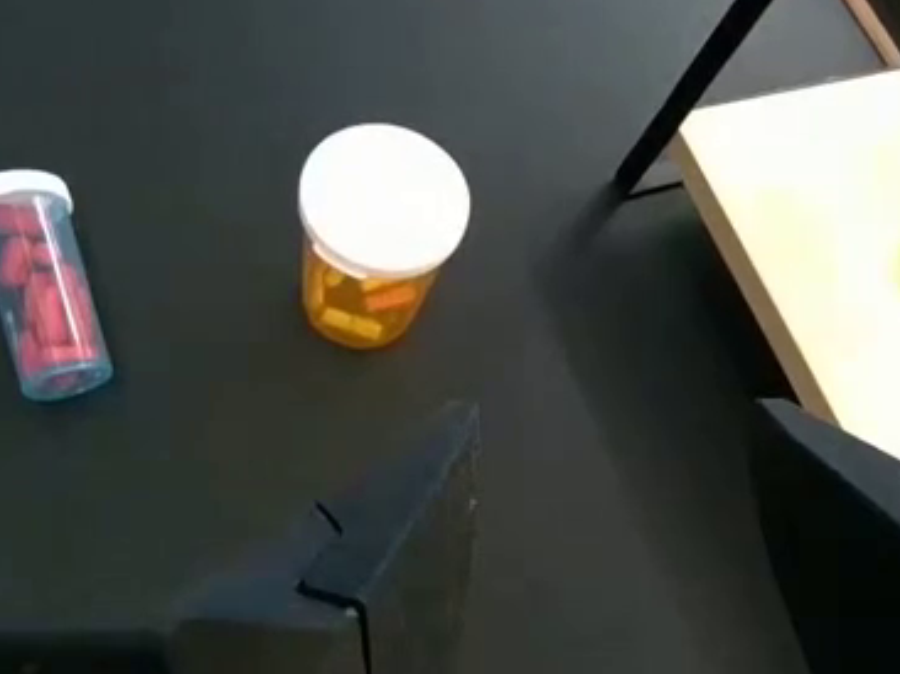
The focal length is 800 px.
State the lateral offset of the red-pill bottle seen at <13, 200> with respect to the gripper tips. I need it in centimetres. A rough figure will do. 16 cm left
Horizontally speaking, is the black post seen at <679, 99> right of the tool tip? yes
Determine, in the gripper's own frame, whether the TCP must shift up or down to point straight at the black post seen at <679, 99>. up
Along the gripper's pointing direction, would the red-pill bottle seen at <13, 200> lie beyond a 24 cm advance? no
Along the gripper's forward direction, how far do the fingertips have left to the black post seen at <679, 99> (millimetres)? about 187 mm
